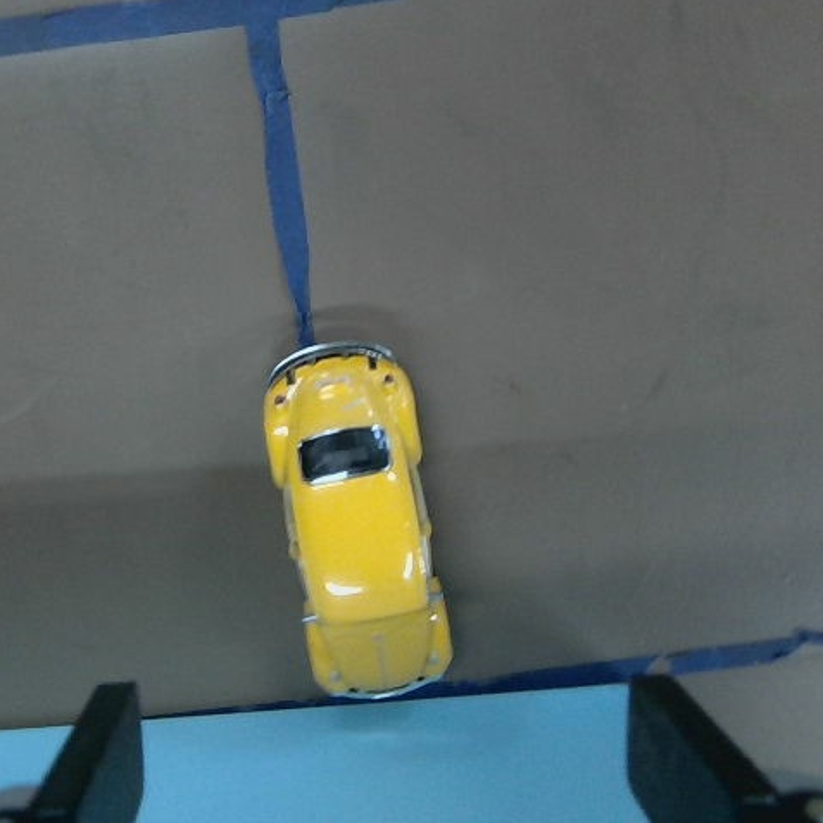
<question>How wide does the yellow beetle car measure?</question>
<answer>4.3 cm</answer>
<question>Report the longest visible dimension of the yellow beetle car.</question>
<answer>12.1 cm</answer>
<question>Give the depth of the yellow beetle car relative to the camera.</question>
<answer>23.8 cm</answer>
